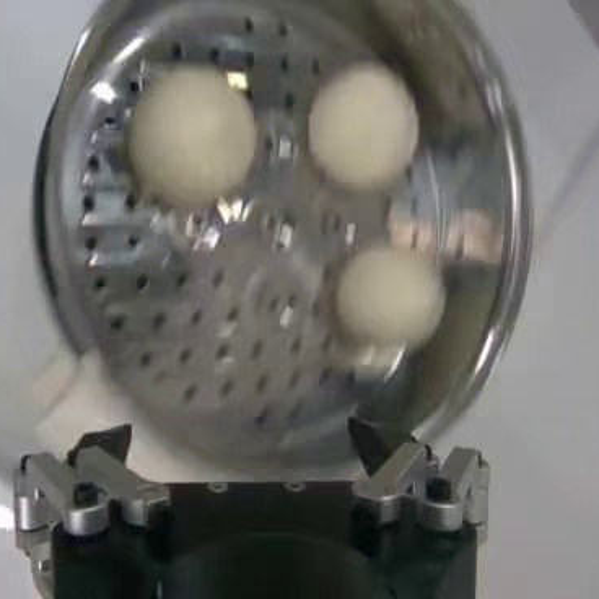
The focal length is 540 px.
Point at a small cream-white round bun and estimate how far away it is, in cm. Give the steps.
Location: (191, 129)
Opposite edges: (140, 182), (241, 95)
Apparent size = sqrt((241 - 140)**2 + (182 - 95)**2) = 133 px
Real size ~ 7.4 cm
Depth = focal length * real size / apparent size = 540 * 7.4 / 133 = 30.0 cm
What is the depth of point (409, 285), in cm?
34.4
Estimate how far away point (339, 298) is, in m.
0.363
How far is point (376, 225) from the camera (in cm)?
37.9
